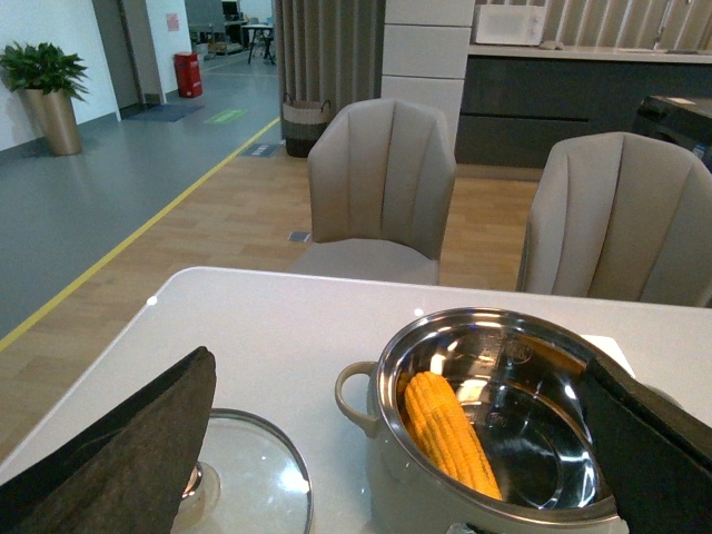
1. Estimate how much forward motion is left before the fingertips draw even with the pot at x=513, y=366.
0.278 m.
2. Estimate how much forward motion is left before the fingertips draw even with the lid at x=256, y=486.
0.207 m.
3. Estimate how much forward motion is left before the fingertips draw even with the corn at x=441, y=431.
0.189 m.
4. The corn at x=441, y=431 left of the gripper?
No.
5. Would a move to the left bring the gripper in line with the pot at x=513, y=366?
No.
6. is the gripper right of the lid at x=256, y=486
Yes.
7. Gripper frame: the corn at x=441, y=431's up/down offset from the tool axis?
0.243 m down.
